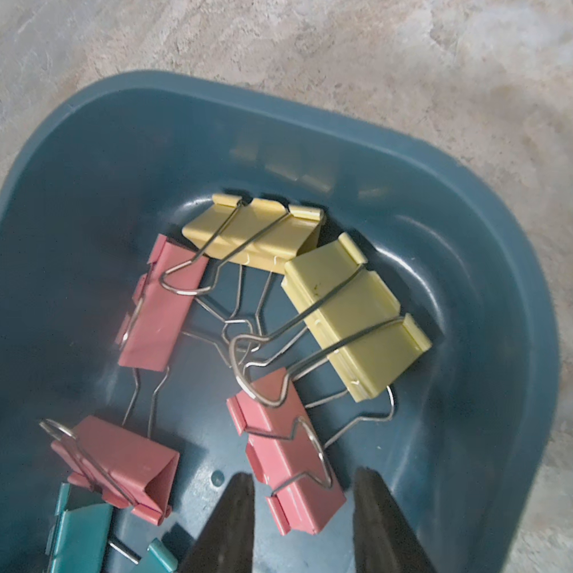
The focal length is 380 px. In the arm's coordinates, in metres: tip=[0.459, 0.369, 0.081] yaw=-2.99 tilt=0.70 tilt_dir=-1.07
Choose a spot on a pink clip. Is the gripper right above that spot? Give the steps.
Pink clip: pixel (288, 469)
Spot straight below the gripper: (344, 440)
Gap right in the picture: about -0.016 m
Gap up in the picture: about -0.007 m
Picture right, in the arm's axes = (cos(yaw), sin(yaw)) = (cos(-2.99), sin(-2.99)) = (-0.989, -0.151)
Picture up, in the arm's axes = (-sin(yaw), cos(yaw)) = (0.151, -0.989)
Move = gap right * picture right + gap up * picture up = -0.016 * (-0.989, -0.151) + (-0.007) * (0.151, -0.989) = (0.015, 0.009) m
New position = tip + move = (0.459, 0.369) + (0.015, 0.009) = (0.474, 0.378) m
Distance to move = sqrt(0.015^2 + 0.009^2) = 0.017 m
Lined up (within 0.02 m)? 0.017 < 0.02, so yes
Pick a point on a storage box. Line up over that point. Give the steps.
Storage box: pixel (55, 262)
Spot straight below the gripper: (344, 440)
Gap right in the picture: about -0.099 m
Gap up in the picture: about 0.060 m
Picture right, in the arm's axes = (cos(yaw), sin(yaw)) = (cos(-2.99), sin(-2.99)) = (-0.989, -0.151)
Picture up, in the arm's axes = (-sin(yaw), cos(yaw)) = (0.151, -0.989)
Move = gap right * picture right + gap up * picture up = -0.099 * (-0.989, -0.151) + 0.060 * (0.151, -0.989) = (0.107, -0.044) m
New position = tip + move = (0.459, 0.369) + (0.107, -0.044) = (0.566, 0.325) m
Distance to move = sqrt(0.107^2 + (-0.044)^2) = 0.116 m
Lined up before moving (within 0.02 m)? 0.116 >= 0.02, so no
